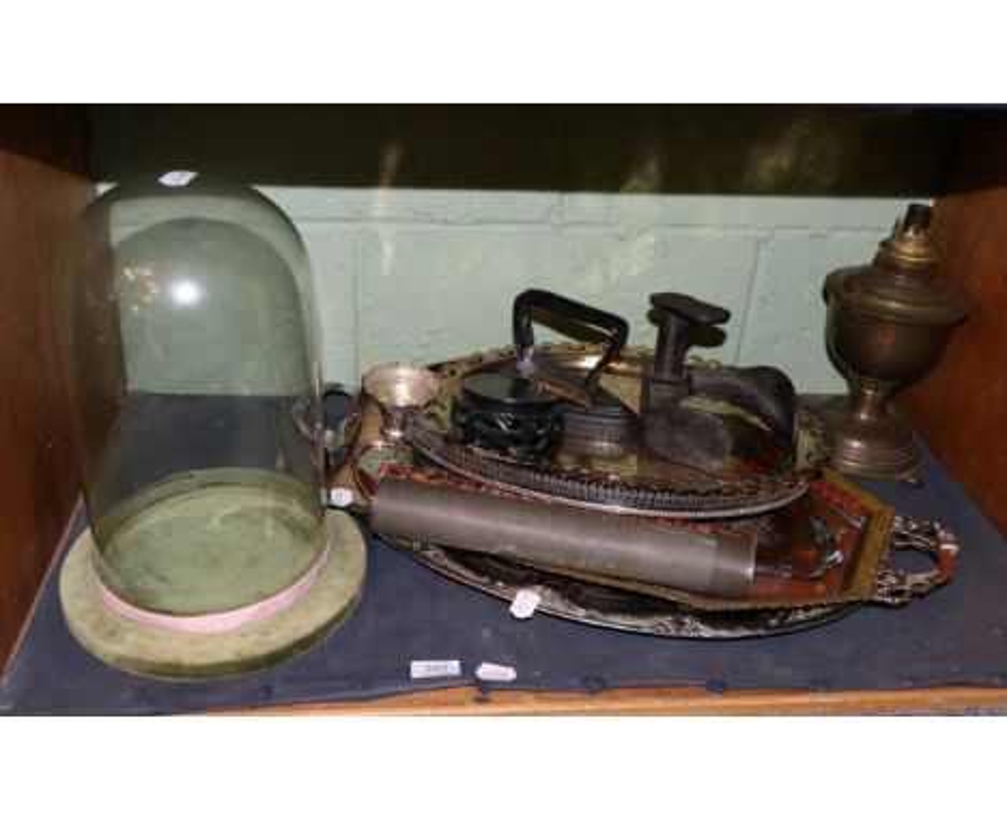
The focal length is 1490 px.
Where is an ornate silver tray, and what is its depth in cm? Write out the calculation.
Pixel: (622, 461)
Edges: (416, 418), (807, 478)
Span in pixels = √((807 - 416)² + (478 - 418)²) = 396 px
True span ≈ 38.5 cm
Distance from the camera = focal length · true span / span in pixels = 1490 · 38.5 / 396 = 144.9 cm
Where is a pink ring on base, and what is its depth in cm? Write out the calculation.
Pixel: (216, 618)
Edges: (112, 612), (317, 579)
Span in pixels = √((317 - 112)² + (612 - 579)²) = 208 px
True span ≈ 18.8 cm
Distance from the camera = focal length · true span / span in pixels = 1490 · 18.8 / 208 = 134.7 cm
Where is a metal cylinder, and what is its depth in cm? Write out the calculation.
Pixel: (564, 539)
Edges: (375, 504), (754, 573)
Span in pixels = √((754 - 375)² + (573 - 504)²) = 385 px
True span ≈ 35.2 cm
Distance from the camera = focal length · true span / span in pixels = 1490 · 35.2 / 385 = 136.2 cm
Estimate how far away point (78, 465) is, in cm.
154.4
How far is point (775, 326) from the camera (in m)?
1.806
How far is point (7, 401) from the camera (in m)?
1.357
